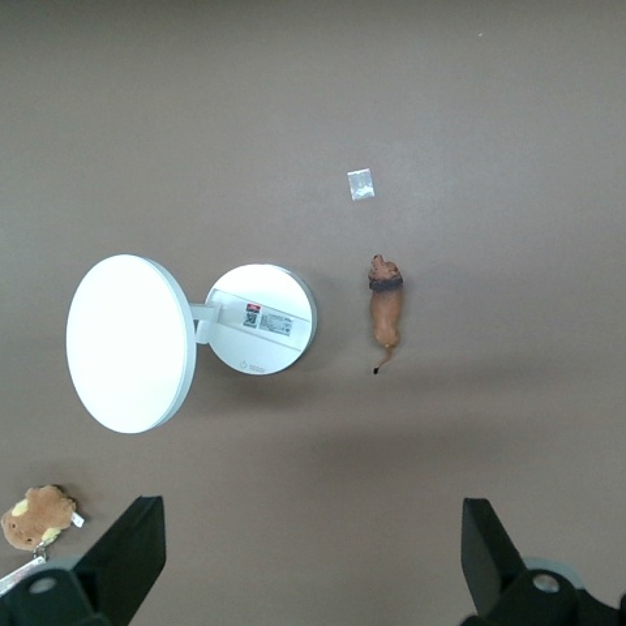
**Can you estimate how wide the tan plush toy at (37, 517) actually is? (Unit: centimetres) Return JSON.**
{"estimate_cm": 6}

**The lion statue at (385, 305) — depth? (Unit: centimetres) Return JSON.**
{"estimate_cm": 50}

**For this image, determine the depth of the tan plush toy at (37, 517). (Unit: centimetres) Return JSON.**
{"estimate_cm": 58}

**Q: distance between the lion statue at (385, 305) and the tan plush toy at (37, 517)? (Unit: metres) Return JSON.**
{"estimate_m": 0.47}

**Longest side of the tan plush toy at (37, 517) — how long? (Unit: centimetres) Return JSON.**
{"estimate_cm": 8}

